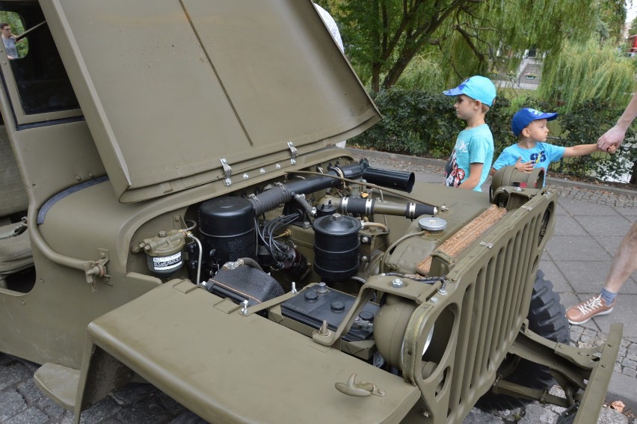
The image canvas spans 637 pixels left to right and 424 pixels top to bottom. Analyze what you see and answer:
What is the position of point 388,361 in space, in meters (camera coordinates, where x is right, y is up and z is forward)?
(0.19, -0.41, 1.37)

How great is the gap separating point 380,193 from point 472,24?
27.0 ft

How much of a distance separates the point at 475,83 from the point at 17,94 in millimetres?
2743

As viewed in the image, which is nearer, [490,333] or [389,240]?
[490,333]

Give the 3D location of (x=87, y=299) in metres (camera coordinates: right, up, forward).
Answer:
(-0.96, -0.36, 2.07)

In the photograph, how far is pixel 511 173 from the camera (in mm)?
2514

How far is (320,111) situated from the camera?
9.77 ft

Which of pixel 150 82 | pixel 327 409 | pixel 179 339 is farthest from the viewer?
pixel 150 82

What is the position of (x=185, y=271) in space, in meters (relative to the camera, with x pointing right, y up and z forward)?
(-0.58, -0.26, 2.16)

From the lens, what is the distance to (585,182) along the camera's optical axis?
700cm

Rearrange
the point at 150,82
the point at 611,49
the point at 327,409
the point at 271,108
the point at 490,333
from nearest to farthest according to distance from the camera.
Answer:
the point at 327,409 < the point at 490,333 < the point at 150,82 < the point at 271,108 < the point at 611,49

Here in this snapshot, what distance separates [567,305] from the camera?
376cm

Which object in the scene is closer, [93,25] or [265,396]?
[265,396]

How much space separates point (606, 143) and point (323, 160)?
193 cm

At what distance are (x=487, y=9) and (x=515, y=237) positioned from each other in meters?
8.50

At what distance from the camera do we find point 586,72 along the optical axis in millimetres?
8852

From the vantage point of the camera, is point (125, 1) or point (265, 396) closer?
point (265, 396)

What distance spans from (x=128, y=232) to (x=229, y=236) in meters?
0.40

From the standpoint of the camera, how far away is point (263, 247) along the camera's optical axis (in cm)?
234

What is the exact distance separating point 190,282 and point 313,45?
1.87 metres

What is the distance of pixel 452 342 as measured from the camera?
1460 mm

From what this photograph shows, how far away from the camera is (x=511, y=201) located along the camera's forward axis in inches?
90.5

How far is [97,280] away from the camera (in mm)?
1996
